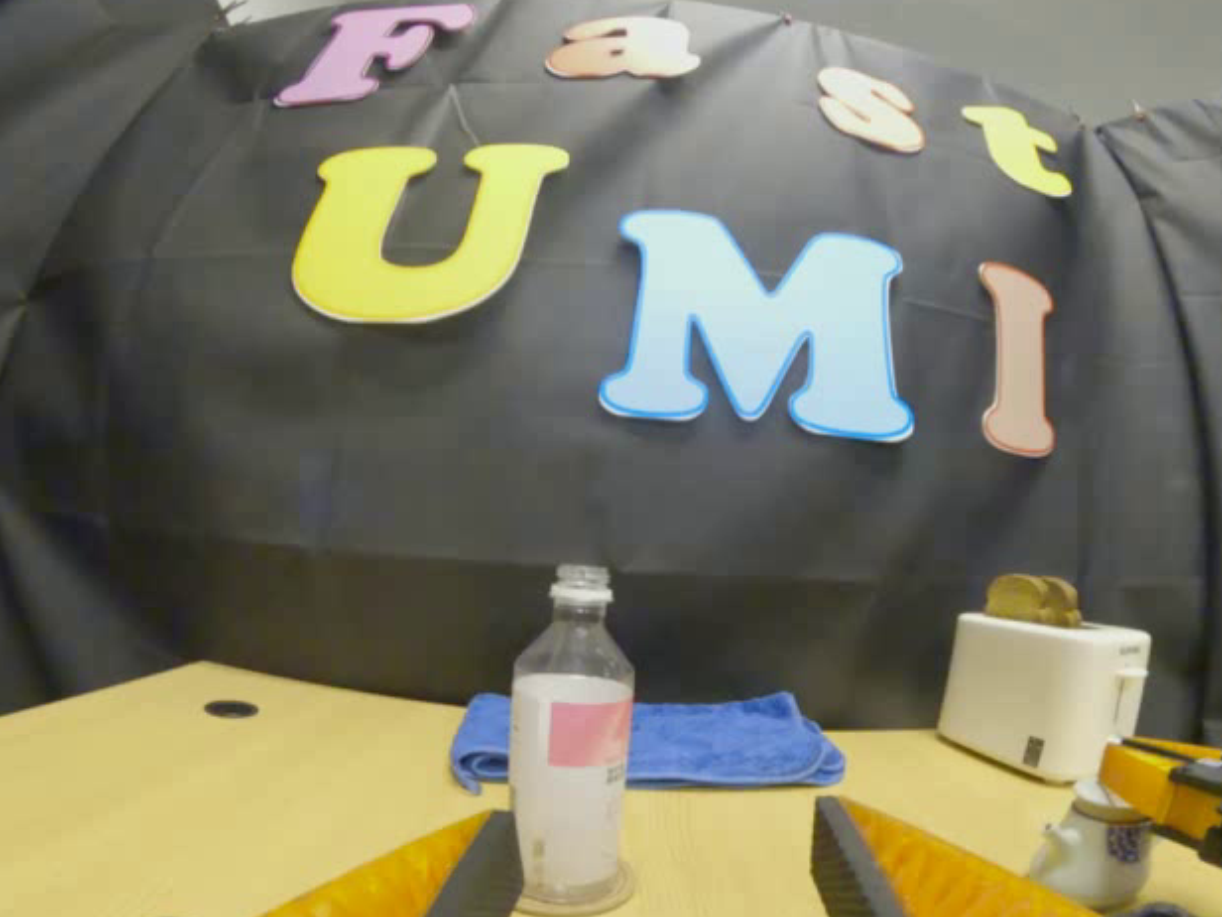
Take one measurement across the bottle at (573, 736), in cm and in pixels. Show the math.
Real size ≈ 6.1 cm
Edge pixels: (510, 733), (627, 740)
Size in the image = √((627 - 510)² + (740 - 733)²) = 117 px
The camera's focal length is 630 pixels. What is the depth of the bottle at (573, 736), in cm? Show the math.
Depth = focal length · real size / size in the image = 630 · 6.1 / 117 = 32.8 cm
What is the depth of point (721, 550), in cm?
70.6
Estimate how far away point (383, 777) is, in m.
0.46
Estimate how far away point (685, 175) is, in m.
0.72
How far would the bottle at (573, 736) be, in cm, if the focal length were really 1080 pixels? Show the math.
Depth = focal length · real size / size in the image = 1080 · 6.1 / 117 = 56.3 cm
